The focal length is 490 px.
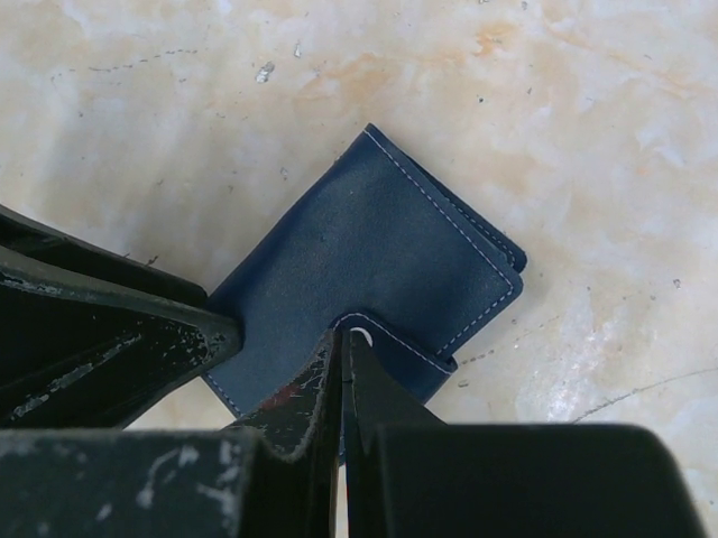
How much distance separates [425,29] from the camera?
0.176m

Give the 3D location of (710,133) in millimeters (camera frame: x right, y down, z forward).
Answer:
(116, -45, 159)

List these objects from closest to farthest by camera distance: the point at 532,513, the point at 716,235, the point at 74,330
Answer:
the point at 532,513 < the point at 74,330 < the point at 716,235

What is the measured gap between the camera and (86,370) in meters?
0.132

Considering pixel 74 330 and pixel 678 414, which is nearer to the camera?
pixel 74 330

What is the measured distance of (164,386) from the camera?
5.94 inches

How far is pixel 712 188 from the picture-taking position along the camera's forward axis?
6.23 inches

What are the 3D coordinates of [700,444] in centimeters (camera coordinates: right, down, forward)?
(11.3, 5.8, 15.8)

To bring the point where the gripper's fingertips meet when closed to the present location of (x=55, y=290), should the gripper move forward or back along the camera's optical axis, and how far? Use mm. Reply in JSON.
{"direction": "back", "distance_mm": 34}

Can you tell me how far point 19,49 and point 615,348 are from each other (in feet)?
0.881

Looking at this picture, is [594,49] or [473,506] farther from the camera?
[594,49]

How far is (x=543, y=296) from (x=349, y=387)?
9.6cm

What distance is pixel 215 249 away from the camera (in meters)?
0.191

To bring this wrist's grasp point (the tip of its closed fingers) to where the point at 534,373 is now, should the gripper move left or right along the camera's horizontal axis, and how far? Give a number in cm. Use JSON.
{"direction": "right", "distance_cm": 6.5}

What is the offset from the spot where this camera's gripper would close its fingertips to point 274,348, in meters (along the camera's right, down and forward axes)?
(-0.026, 0.007, 0.023)

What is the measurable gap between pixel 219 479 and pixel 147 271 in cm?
15.1

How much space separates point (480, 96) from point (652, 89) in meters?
0.056

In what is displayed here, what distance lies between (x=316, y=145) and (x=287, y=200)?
2.3 cm

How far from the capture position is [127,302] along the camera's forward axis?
133 millimetres

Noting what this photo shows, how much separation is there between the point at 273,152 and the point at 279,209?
2.2 cm

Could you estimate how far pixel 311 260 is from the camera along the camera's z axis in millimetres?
169

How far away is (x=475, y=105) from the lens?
17.3 cm

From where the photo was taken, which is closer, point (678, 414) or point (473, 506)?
point (473, 506)

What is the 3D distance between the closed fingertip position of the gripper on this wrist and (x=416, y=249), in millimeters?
38

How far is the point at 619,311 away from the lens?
163 millimetres

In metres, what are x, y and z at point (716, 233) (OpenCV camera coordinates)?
(0.117, -0.012, 0.158)

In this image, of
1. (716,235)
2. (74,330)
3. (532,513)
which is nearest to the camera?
(532,513)
